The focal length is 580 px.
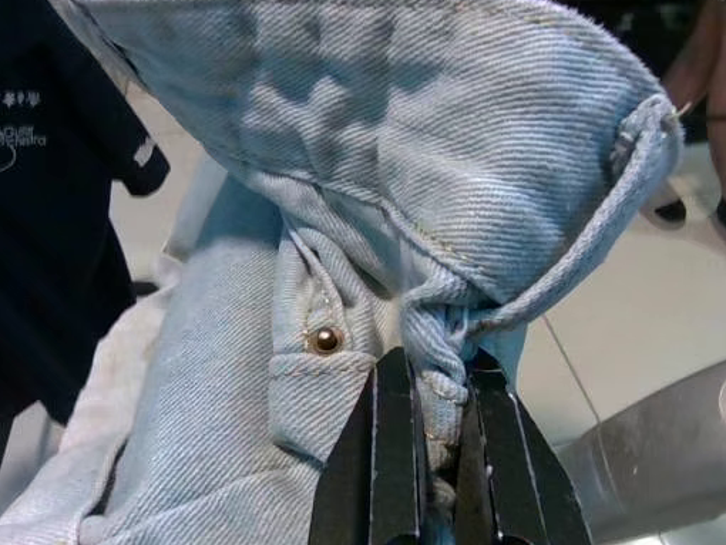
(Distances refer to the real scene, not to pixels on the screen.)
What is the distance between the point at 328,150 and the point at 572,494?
0.073 meters

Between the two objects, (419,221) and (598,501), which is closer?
(419,221)

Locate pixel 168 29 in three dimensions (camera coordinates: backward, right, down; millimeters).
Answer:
(-113, -37, -47)

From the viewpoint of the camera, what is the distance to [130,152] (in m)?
0.755

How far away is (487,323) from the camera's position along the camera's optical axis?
87 millimetres

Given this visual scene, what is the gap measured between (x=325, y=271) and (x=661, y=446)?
0.381m

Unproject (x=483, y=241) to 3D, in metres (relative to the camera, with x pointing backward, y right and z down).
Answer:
(-0.081, 0.017, -0.004)

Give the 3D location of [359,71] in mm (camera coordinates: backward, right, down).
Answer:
(-96, -1, -33)

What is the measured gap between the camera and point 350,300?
11.5 centimetres

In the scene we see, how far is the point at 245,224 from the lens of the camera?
171 millimetres

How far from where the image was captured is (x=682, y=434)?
393 millimetres

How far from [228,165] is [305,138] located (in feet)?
0.141

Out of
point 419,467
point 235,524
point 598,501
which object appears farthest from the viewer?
point 598,501

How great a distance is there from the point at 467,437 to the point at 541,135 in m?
0.044

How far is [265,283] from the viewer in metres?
0.155

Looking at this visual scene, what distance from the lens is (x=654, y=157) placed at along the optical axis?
77mm

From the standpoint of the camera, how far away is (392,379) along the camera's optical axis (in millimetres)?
85

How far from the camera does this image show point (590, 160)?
0.079 metres

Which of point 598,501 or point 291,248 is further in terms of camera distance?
point 598,501

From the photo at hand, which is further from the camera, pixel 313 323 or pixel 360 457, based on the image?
pixel 313 323

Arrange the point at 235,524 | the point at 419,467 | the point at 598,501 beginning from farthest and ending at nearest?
1. the point at 598,501
2. the point at 235,524
3. the point at 419,467

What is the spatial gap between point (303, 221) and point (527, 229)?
0.057 metres
